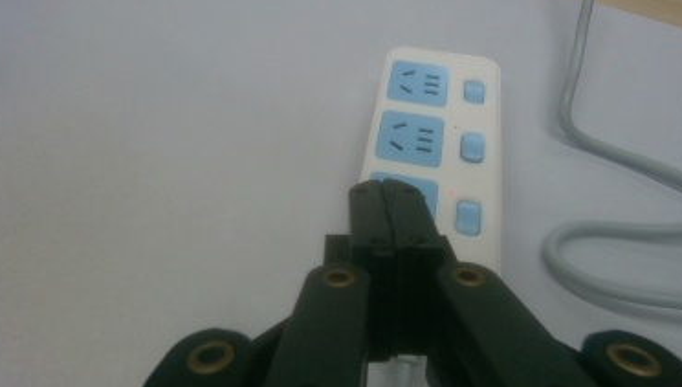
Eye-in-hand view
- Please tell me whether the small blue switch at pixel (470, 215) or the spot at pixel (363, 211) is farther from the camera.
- the small blue switch at pixel (470, 215)
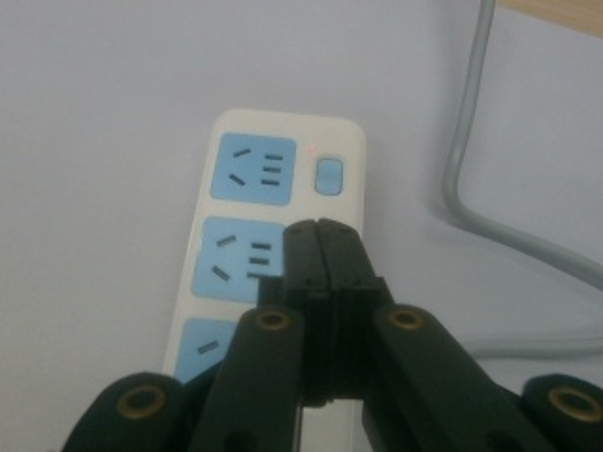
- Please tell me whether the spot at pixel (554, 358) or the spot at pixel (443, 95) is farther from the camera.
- the spot at pixel (443, 95)
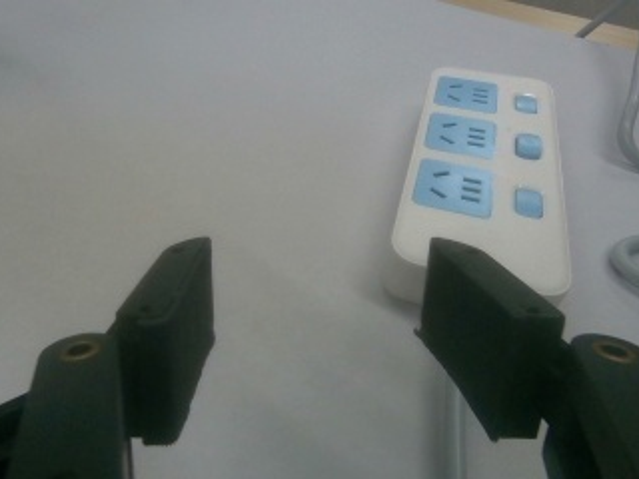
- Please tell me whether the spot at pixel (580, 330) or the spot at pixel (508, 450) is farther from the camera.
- the spot at pixel (580, 330)
